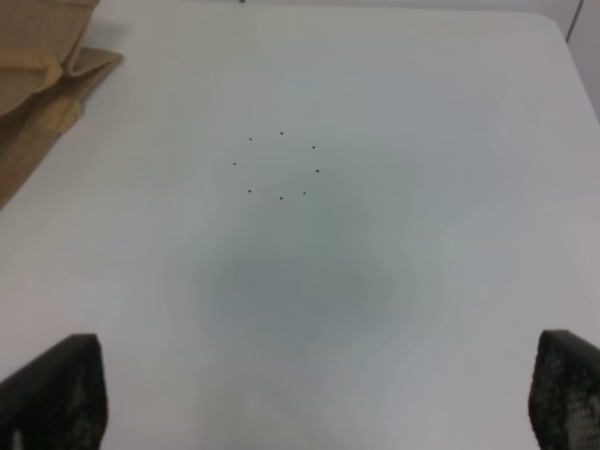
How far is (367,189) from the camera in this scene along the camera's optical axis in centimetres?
49.8

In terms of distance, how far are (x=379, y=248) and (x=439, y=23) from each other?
35.0 cm

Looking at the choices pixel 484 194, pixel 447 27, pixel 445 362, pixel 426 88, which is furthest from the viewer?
pixel 447 27

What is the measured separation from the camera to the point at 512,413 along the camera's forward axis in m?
0.375

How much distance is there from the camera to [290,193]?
0.492 meters

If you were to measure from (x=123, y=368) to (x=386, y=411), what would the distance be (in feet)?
0.576

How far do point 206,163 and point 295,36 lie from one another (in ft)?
0.734

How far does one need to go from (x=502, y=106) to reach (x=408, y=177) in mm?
150

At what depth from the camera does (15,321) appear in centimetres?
40.2

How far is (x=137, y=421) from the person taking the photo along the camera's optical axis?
1.183 feet

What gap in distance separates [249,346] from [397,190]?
194mm

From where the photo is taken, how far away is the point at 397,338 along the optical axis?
1.331 ft

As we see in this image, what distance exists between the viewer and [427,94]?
589mm

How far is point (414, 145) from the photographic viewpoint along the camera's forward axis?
53.7 centimetres

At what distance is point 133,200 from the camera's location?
480 mm

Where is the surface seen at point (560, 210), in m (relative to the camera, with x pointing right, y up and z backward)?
(0.220, 0.013, -0.492)

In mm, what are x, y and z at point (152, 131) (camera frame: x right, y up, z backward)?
(-140, 88, -536)

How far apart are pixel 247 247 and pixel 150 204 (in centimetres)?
9.4

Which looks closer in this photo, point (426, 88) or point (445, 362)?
point (445, 362)

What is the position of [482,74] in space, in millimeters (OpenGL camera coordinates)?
(192, 161, -613)

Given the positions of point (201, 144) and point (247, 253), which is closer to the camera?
point (247, 253)

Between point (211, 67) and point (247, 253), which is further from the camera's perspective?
point (211, 67)

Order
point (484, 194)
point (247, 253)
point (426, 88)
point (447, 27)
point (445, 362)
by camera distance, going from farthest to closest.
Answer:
point (447, 27) → point (426, 88) → point (484, 194) → point (247, 253) → point (445, 362)
